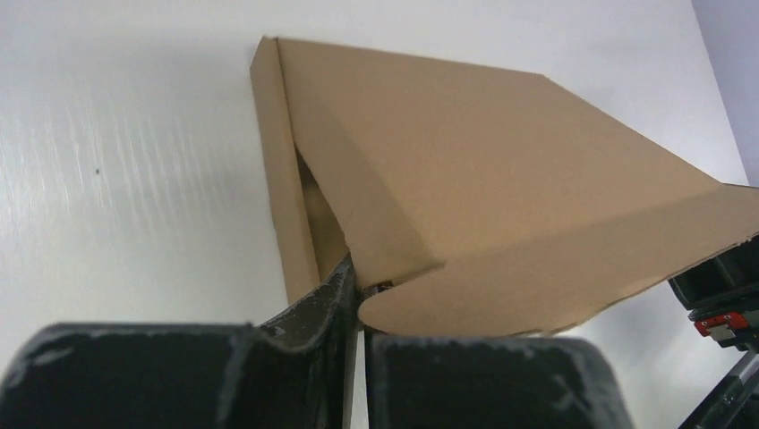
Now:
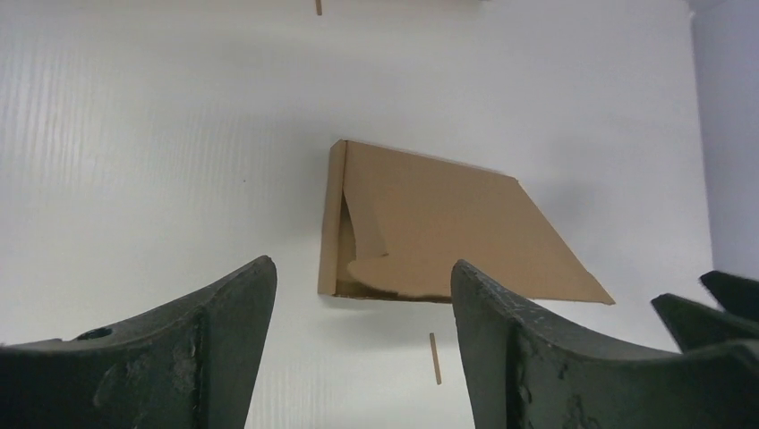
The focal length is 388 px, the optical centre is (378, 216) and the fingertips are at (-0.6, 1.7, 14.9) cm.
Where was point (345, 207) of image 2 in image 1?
[307, 171]
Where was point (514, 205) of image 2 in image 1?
[566, 109]
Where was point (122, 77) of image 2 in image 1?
out of view
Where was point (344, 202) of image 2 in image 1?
[301, 162]
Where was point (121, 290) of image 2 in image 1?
out of view
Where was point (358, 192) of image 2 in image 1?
[322, 133]
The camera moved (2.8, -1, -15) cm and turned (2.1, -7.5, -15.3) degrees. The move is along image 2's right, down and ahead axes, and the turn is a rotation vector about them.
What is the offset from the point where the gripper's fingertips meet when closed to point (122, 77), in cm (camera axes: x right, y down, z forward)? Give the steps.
Match in image 1: out of view, so can't triangulate
Depth by eye ≈ 28.6 cm
Right of the camera ≈ -19.2 cm
Down from the camera ≈ -10.5 cm
Offset = (right, down, depth) - fingertips = (-19.2, -10.5, 28.6) - (-0.6, 1.7, 14.9) = (-18.6, -12.2, 13.7) cm
Between the fingers? no
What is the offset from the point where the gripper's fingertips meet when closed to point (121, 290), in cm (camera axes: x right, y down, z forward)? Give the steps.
Match in image 1: out of view, so can't triangulate
Depth by eye ≈ 27.0 cm
Right of the camera ≈ -18.1 cm
Down from the camera ≈ 5.2 cm
Offset = (right, down, depth) - fingertips = (-18.1, 5.2, 27.0) - (-0.6, 1.7, 14.9) = (-17.5, 3.5, 12.1) cm
Between the fingers? no
